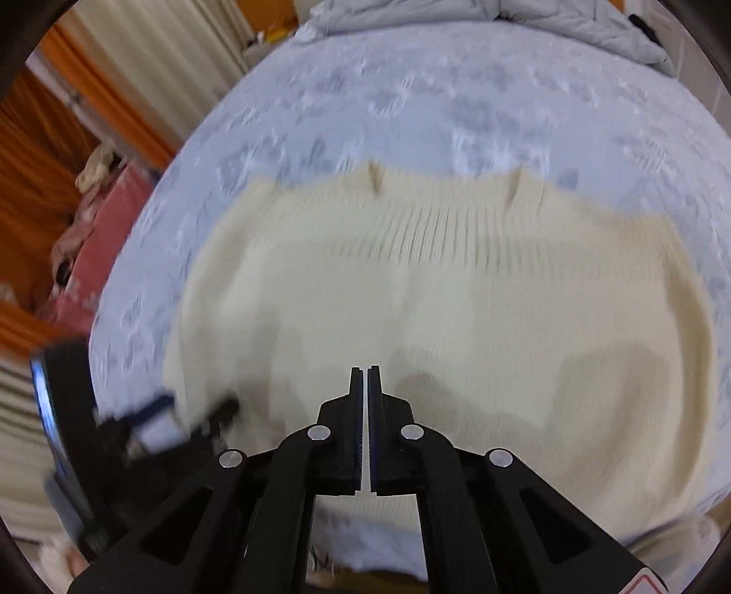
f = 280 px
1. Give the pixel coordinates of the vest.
(457, 292)
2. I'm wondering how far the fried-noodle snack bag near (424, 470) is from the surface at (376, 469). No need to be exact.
No fried-noodle snack bag in this image
